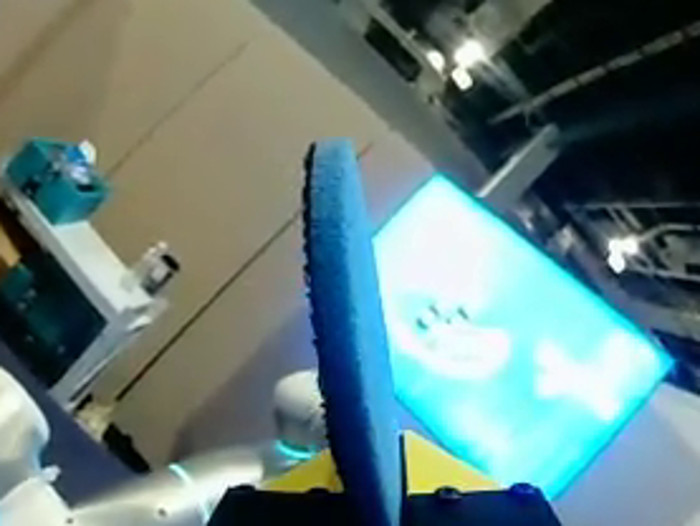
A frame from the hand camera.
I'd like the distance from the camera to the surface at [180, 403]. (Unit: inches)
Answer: about 84 in
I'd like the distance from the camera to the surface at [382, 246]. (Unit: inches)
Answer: about 73 in
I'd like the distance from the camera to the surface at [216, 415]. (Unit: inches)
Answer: about 83 in
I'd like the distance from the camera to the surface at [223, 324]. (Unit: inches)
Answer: about 85 in
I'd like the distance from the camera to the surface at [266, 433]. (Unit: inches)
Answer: about 83 in
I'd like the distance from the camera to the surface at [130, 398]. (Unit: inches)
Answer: about 84 in
